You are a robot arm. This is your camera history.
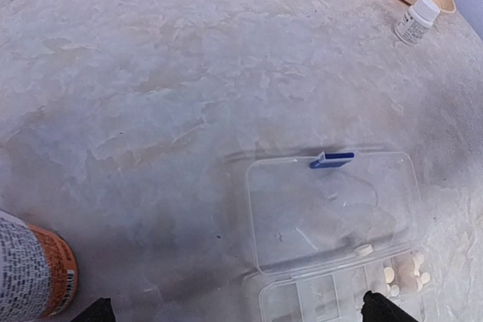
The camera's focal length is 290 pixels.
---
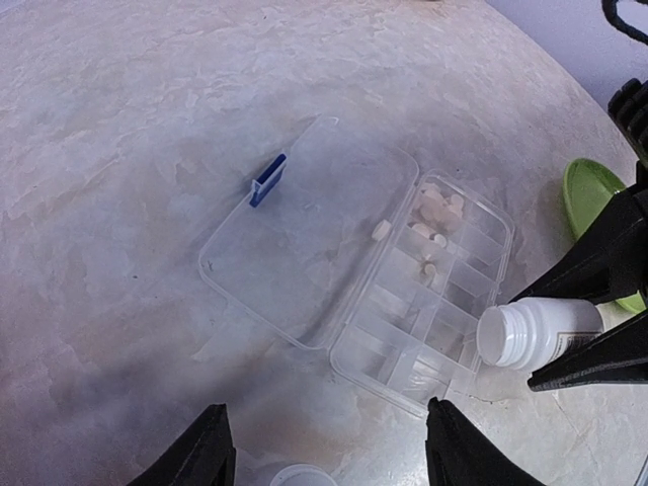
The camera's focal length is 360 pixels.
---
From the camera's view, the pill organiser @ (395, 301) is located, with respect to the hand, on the right.
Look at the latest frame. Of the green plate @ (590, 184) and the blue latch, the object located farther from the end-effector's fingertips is the green plate.
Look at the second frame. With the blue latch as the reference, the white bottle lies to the right in the picture.
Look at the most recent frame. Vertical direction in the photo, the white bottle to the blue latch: up.
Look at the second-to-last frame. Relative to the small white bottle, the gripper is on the left.
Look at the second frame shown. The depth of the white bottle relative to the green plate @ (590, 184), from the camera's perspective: closer.
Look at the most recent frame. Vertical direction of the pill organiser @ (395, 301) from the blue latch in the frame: down
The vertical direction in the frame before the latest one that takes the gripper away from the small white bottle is down.
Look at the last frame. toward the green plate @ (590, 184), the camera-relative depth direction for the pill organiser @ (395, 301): farther
